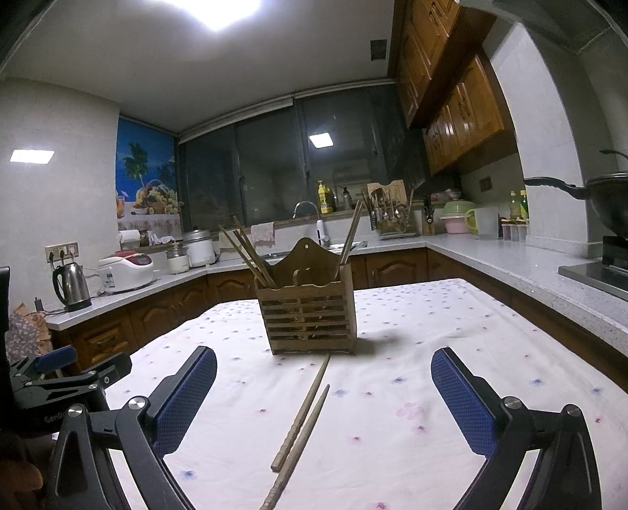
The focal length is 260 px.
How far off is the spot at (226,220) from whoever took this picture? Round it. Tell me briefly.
Somewhere near 8 feet.
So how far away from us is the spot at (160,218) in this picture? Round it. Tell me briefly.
The camera is 7 feet from the spot at (160,218).
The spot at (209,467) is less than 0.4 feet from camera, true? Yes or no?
no
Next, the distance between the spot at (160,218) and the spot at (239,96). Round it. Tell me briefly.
Just about 4 feet.
